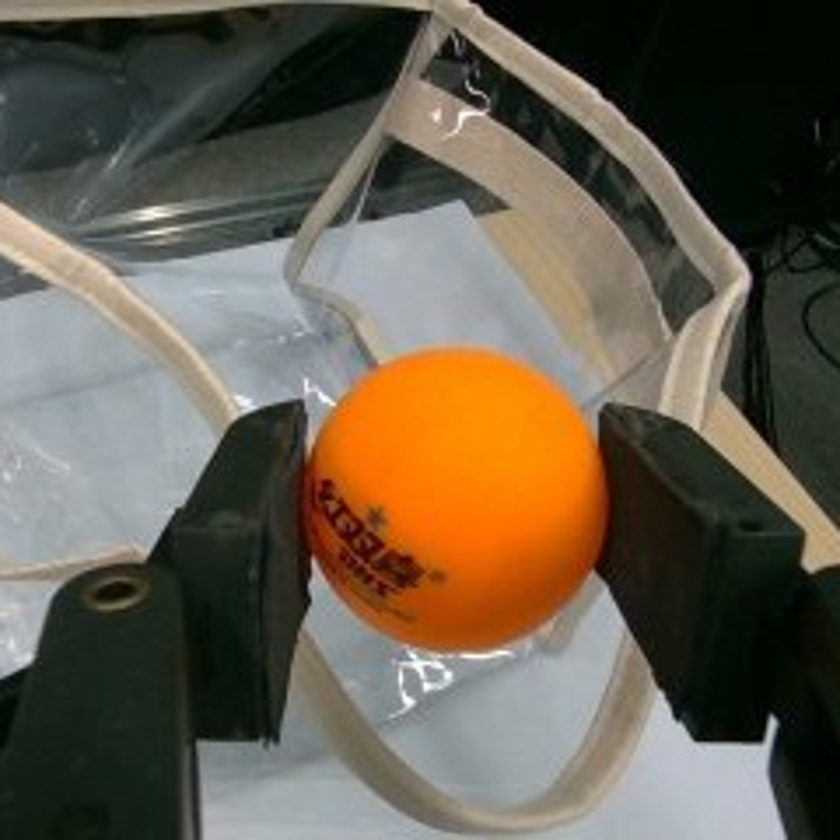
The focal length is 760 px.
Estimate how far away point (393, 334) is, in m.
0.431
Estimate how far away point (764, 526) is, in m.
0.069
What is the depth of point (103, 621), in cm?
6.3
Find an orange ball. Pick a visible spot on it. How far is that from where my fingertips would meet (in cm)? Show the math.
Where the fingertips would meet: at (450, 477), depth ≈ 11.2 cm
Orange ball: at (456, 488), depth ≈ 7.3 cm
Ahead = object depth - fingertip depth = 7.3 - 11.2 = -3.9 cm
Right of the fingertips ≈ -0.3 cm
Down from the fingertips ≈ -0.2 cm
Distance = √(ahead² + right² + down²) = √((-3.9)² + (-0.3)² + (-0.2)²) = 3.9 cm
